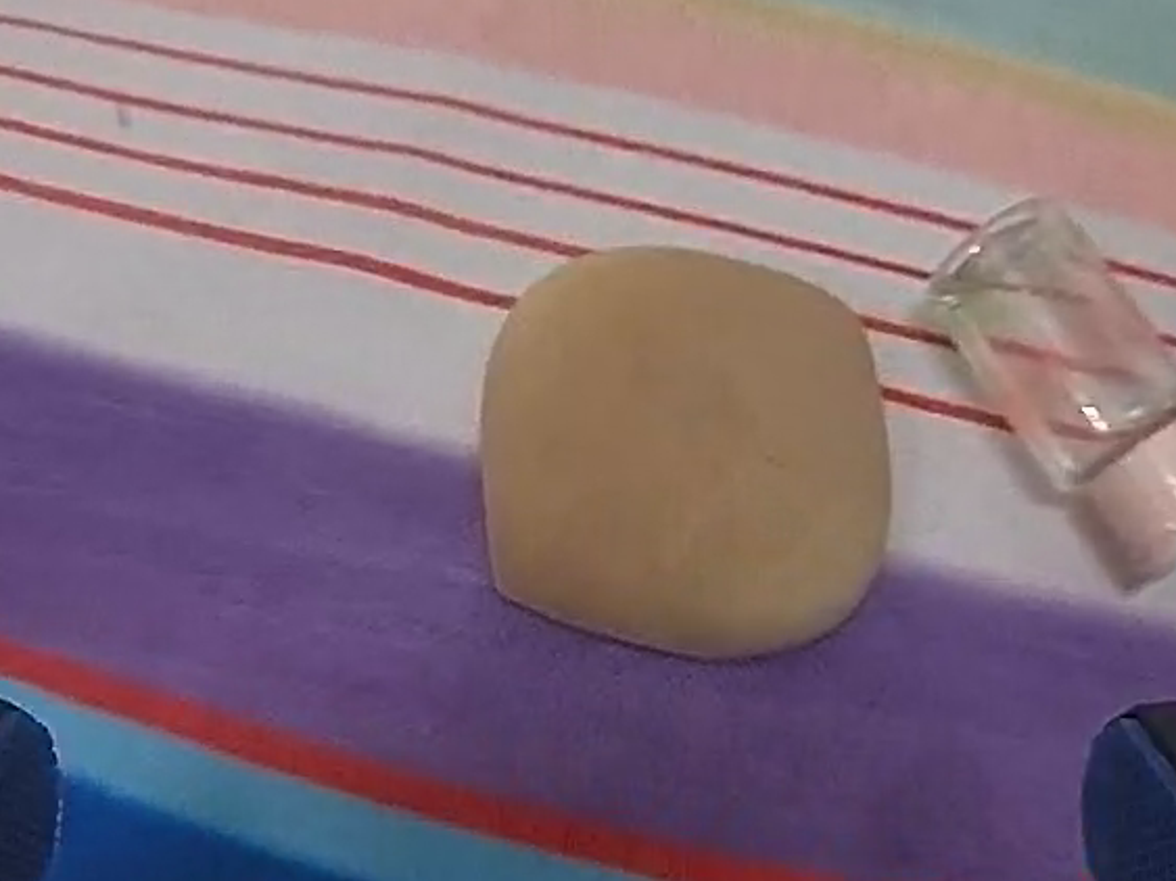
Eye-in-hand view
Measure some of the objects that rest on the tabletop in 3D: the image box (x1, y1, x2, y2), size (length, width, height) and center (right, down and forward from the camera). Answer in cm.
beige rounded pad: [480, 248, 890, 660]; [5.9, 5.8, 1.6]; [1.5, 0.3, 19.3] cm

